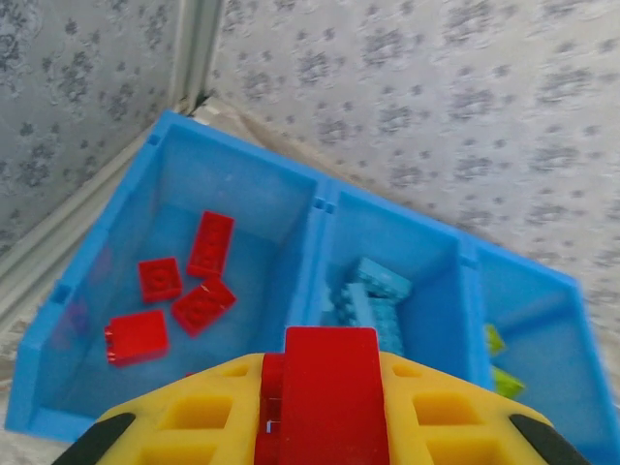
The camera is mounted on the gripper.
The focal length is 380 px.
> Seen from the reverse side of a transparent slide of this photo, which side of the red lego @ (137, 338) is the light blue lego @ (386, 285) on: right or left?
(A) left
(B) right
(A)
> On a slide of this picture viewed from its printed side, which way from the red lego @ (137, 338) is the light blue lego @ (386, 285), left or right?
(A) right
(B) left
(A)
